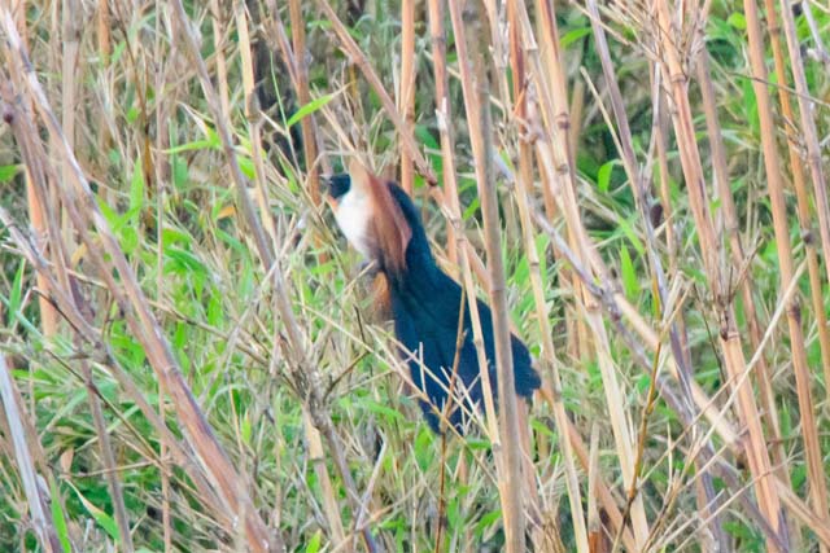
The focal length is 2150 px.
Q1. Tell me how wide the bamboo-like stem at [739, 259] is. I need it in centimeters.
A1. 0.9 cm

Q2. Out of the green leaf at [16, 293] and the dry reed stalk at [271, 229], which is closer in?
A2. the dry reed stalk

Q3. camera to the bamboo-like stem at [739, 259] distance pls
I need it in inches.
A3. 64.9 in

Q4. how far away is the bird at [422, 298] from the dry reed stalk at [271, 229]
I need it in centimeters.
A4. 15.0 cm

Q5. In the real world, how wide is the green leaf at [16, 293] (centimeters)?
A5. 1.1 cm

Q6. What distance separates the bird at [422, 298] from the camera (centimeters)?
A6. 157.3 cm

